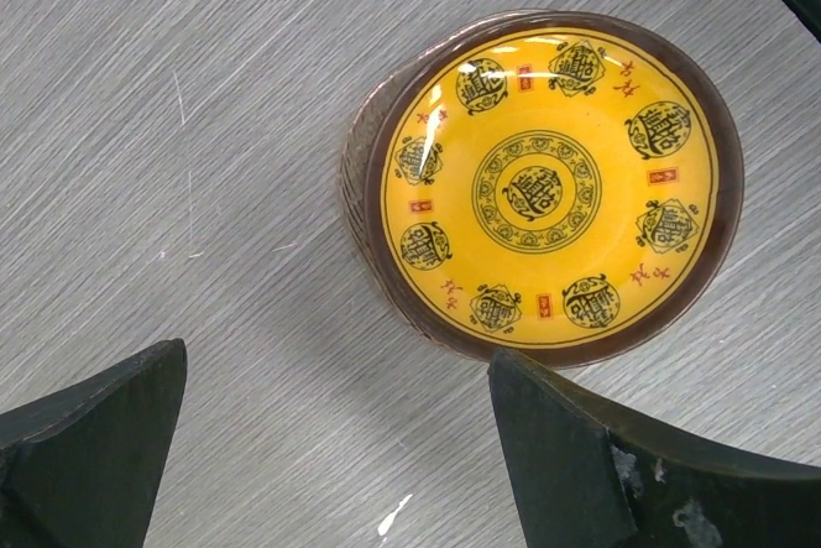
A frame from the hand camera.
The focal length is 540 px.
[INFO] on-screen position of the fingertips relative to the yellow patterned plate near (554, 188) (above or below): below
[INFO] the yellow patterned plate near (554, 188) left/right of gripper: right
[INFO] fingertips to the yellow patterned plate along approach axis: 10.5 cm
